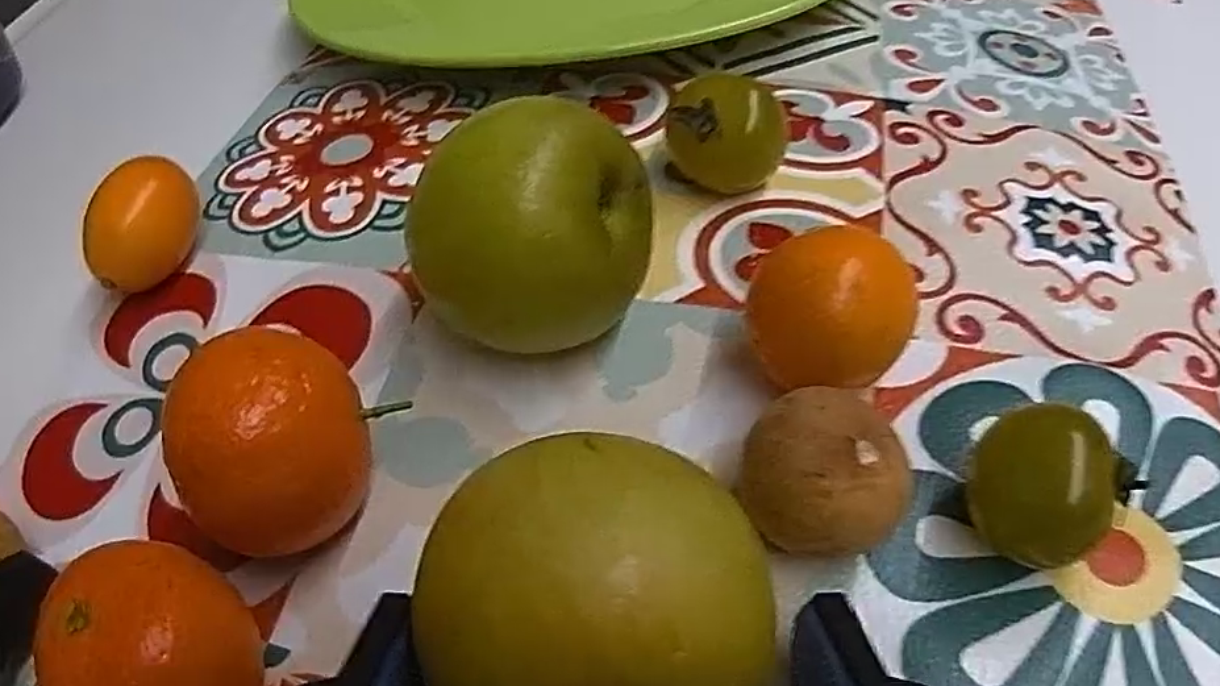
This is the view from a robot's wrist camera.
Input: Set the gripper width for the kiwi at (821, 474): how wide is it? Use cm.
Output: 2.7
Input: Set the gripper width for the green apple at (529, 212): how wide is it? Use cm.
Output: 4.7
